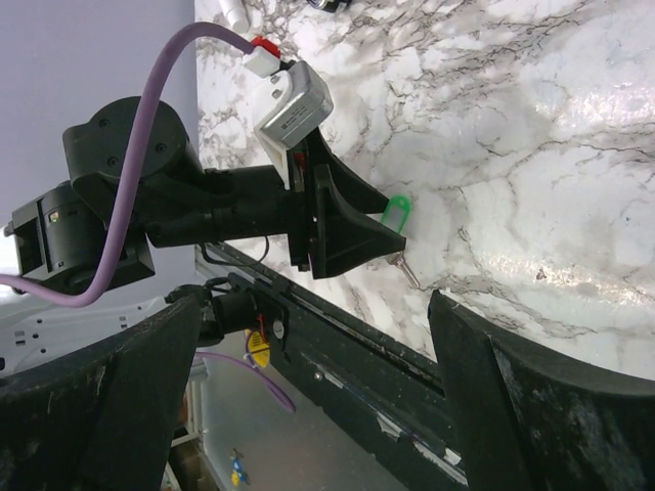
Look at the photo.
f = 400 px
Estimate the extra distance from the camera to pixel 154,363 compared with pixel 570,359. 2.2 cm
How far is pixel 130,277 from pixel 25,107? 55.6 cm
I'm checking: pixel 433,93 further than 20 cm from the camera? yes
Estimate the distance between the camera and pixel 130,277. 29.4 cm
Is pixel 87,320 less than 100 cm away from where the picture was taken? yes
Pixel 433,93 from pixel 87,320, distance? 45.5 cm
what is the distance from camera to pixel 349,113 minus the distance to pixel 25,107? -22.3 cm
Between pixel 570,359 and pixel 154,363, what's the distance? 10.2 cm
